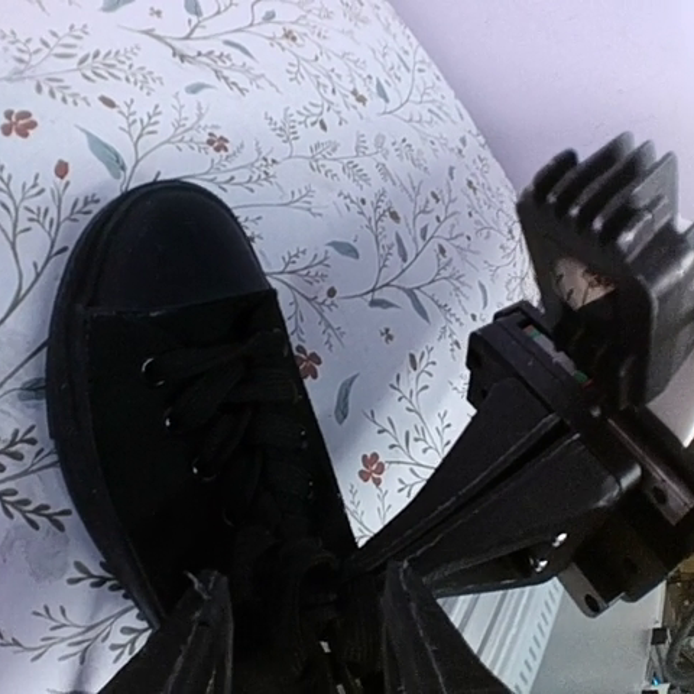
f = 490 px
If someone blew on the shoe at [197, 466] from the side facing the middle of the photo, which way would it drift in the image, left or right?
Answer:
Left
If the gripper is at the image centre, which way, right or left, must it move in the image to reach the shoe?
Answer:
Left
